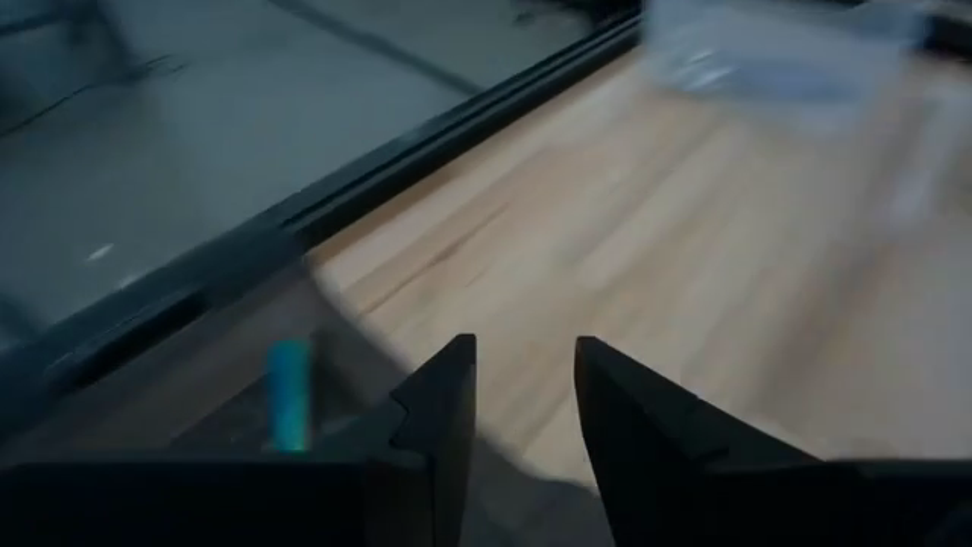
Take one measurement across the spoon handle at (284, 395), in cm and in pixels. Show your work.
Actual span ≈ 1.8 cm
Opposite edges: (271, 395), (309, 395)
Span in pixels = 309 - 271 = 38 px
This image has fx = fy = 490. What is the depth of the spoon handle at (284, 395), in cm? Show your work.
Distance from the camera = focal length × actual span / span in pixels = 490 × 1.8 / 38 = 23.2 cm
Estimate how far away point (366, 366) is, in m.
0.255
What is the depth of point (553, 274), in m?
0.301
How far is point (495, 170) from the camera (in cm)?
36.8
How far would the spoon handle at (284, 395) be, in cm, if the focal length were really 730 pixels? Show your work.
Distance from the camera = focal length × actual span / span in pixels = 730 × 1.8 / 38 = 34.6 cm
